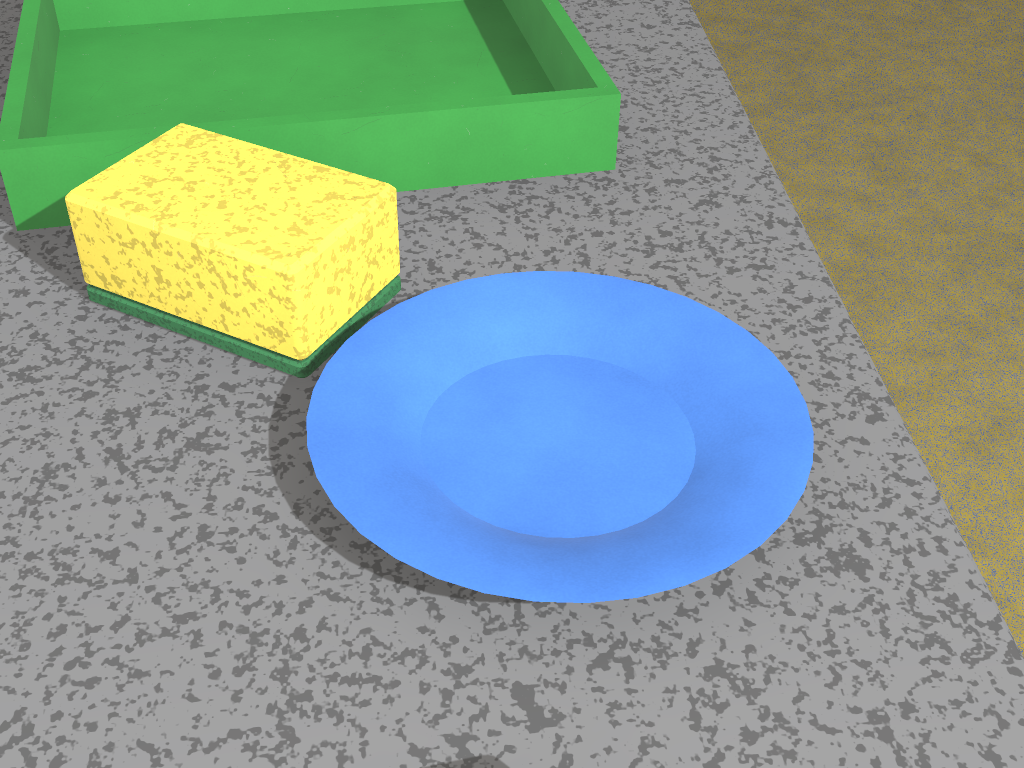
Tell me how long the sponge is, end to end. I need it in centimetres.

I make the sponge about 10.6 cm.

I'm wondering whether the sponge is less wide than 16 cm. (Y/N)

Y.

